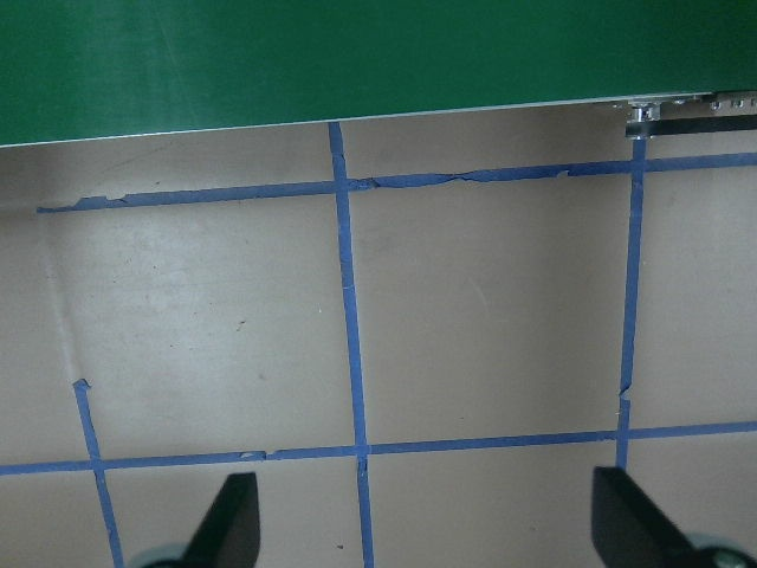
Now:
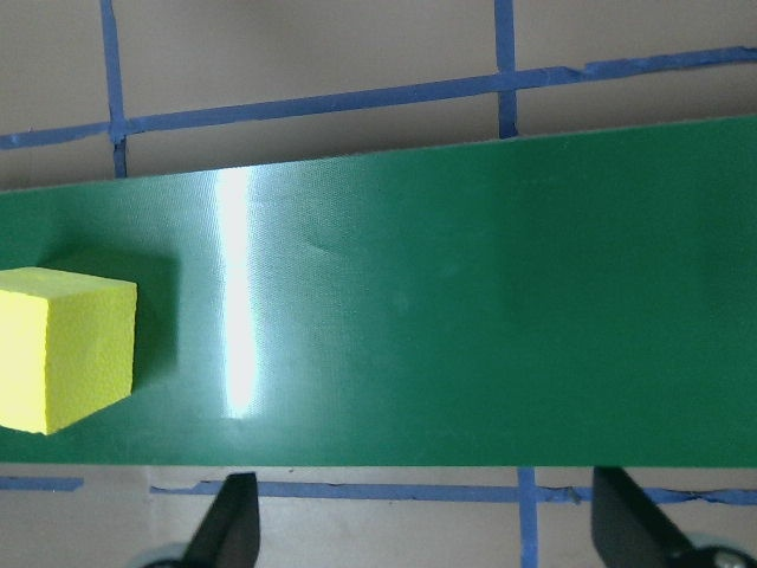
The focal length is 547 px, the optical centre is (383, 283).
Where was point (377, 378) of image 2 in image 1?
[210, 57]
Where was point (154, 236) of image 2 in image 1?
out of view
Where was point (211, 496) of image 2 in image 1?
[92, 210]
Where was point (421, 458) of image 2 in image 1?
[246, 117]
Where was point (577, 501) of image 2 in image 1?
[377, 187]
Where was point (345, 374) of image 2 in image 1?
[185, 56]
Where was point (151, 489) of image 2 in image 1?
[38, 209]
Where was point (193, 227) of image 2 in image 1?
out of view
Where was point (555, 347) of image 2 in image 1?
[336, 27]
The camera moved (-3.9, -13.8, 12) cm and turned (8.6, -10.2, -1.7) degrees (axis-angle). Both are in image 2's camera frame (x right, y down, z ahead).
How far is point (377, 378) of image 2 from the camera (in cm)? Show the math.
In image 1: (210, 57)
Lens distortion: small
Corrected for the turn = (210, 57) rotated by (-8.6, 10.2, 1.7) degrees = (323, 151)
Disparity in y = 151 - 378 = -227 px
Pixels from centre = 151 - 283 = -132 px
Depth = (focal length × move down - pixels from centre × move ahead) / disparity = (547 × (-13.8) - (-132) × 12) / (-227) = (-7548.6 - (-1584)) / (-227) = -5964.6 / (-227) = 26.3 cm
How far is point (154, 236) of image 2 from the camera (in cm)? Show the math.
In image 1: out of view, so can't triangulate
Depth by eye ≈ 27.9 cm
